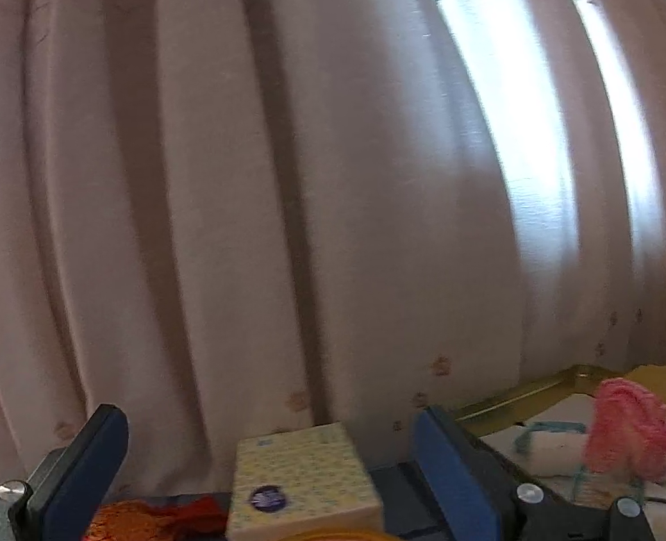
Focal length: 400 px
Pixel <313, 9> sits 12 inches from the camera.
Pixel <316, 203> has a depth from the camera of 12 inches.
Along the camera's viewing axis, pixel <594, 158> is 14 inches out.
Looking through the camera, pixel <178, 468> is about 12 inches away.
Pixel <393, 481> appears at a camera distance of 12 inches.
Pixel <440, 305> appears at a camera distance of 13 inches.
The depth of pixel <359, 86> is 12 inches.
